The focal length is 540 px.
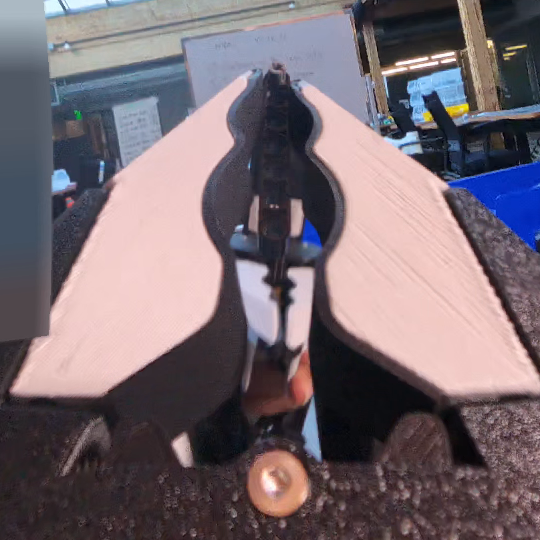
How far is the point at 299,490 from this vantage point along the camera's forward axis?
5.9cm

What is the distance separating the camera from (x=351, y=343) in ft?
0.242

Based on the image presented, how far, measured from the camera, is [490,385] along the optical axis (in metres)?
0.069

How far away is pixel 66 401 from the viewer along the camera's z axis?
0.069 metres

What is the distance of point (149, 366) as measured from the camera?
0.072 m

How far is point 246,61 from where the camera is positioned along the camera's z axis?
2.588 metres

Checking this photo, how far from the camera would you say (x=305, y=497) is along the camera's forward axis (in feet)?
0.191

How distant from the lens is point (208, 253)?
3.32 inches

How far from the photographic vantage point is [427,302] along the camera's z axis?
0.078m
